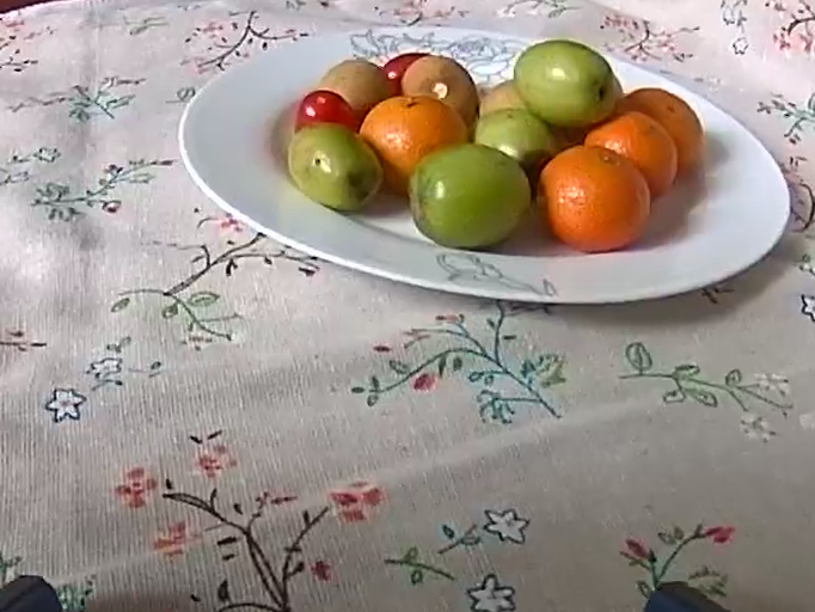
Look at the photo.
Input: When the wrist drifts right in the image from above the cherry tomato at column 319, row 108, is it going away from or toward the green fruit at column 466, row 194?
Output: Toward.
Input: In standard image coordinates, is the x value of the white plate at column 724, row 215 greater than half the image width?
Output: Yes.
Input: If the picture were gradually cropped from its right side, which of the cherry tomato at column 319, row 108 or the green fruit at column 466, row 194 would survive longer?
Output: The cherry tomato.
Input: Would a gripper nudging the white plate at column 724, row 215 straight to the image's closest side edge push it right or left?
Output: Right.
